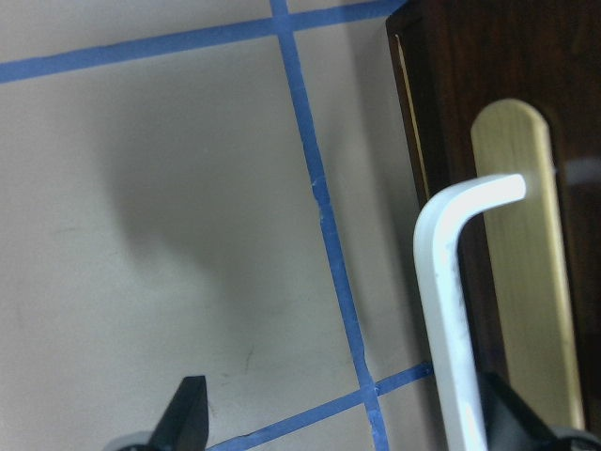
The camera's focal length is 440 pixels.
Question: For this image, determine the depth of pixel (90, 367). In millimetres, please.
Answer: Roughly 248 millimetres.

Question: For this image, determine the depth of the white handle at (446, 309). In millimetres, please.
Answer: Roughly 160 millimetres.

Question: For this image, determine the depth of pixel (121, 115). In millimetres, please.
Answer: Roughly 239 millimetres.

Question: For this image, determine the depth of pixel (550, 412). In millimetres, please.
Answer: Roughly 178 millimetres.

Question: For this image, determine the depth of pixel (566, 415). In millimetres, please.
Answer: Roughly 171 millimetres.

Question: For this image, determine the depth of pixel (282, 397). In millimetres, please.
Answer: Roughly 279 millimetres.

